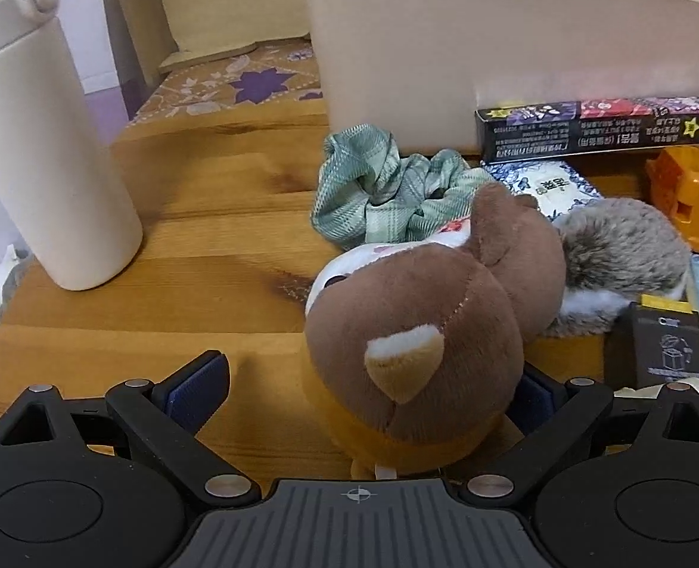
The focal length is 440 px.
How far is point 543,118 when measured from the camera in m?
0.195

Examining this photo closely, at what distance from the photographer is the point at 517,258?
0.416 feet

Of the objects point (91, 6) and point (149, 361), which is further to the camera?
point (91, 6)

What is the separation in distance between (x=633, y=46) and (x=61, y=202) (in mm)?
304

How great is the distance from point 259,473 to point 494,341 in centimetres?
9.6

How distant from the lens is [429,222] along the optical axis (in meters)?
0.193

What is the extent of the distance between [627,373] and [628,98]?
165 millimetres

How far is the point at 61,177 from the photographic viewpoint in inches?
6.76

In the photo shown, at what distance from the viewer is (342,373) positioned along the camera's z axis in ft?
0.338

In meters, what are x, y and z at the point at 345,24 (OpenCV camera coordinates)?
(-0.002, -0.126, 0.192)

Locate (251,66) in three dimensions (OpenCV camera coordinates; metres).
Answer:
(-0.101, -0.221, 0.410)

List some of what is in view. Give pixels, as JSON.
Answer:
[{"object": "brown plush", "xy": [412, 337]}]

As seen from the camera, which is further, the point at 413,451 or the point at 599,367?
the point at 599,367

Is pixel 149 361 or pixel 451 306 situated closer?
pixel 451 306

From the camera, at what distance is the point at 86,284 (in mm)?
213

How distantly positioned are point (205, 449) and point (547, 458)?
61mm

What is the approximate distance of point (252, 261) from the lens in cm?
21.9

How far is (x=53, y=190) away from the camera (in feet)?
0.565
